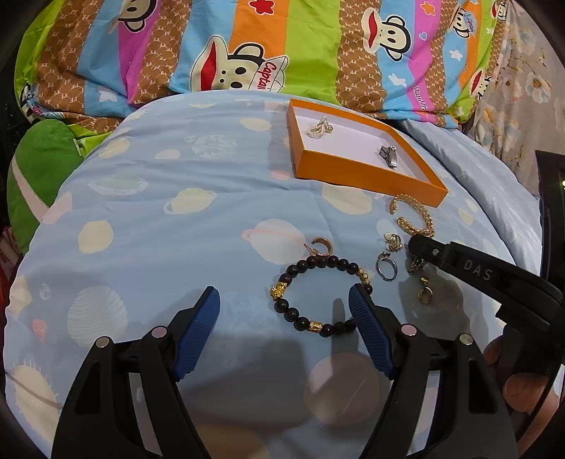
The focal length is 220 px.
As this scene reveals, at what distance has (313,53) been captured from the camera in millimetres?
397

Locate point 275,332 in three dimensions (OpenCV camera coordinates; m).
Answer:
(-0.004, 0.059, 0.115)

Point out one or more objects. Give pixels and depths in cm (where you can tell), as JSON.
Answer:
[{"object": "dark bead bracelet", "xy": [317, 293]}, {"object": "orange tray", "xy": [367, 174], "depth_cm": 20.9}, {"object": "silver ring", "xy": [386, 270]}, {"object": "colourful monkey-print quilt", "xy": [247, 53], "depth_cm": 36.2}]

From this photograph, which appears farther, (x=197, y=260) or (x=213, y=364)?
(x=197, y=260)

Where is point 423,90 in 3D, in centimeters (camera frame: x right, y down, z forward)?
(49.0, -48.3, 52.2)

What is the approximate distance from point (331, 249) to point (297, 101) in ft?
0.956

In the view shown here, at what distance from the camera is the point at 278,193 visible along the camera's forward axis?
193 millimetres

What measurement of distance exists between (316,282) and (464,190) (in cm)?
42.3

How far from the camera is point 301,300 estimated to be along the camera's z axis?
0.131 m

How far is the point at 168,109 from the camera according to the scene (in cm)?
28.6

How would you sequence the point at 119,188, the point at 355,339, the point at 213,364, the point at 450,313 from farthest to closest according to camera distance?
the point at 119,188, the point at 450,313, the point at 355,339, the point at 213,364

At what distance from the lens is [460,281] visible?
16.4 centimetres

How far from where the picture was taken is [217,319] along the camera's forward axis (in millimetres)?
113

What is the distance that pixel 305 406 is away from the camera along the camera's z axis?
0.288 ft

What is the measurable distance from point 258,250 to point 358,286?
7.2 cm

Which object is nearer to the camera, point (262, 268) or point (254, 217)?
point (262, 268)

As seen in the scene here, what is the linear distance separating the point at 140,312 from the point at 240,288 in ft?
0.215

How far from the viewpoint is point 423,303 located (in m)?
0.142
